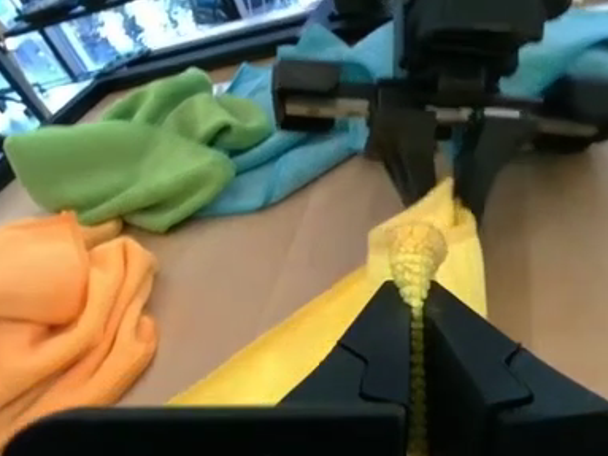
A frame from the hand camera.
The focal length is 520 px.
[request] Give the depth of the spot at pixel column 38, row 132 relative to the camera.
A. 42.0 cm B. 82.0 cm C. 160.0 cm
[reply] A. 42.0 cm
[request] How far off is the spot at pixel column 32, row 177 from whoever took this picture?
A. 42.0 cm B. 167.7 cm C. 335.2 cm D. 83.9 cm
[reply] A. 42.0 cm
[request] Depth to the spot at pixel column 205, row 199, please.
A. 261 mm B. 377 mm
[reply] B. 377 mm
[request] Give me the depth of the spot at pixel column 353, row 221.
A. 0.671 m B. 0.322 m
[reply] B. 0.322 m
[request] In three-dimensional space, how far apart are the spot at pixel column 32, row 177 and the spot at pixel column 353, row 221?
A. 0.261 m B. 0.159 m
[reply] A. 0.261 m
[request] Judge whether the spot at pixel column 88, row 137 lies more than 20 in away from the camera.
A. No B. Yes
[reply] A. No
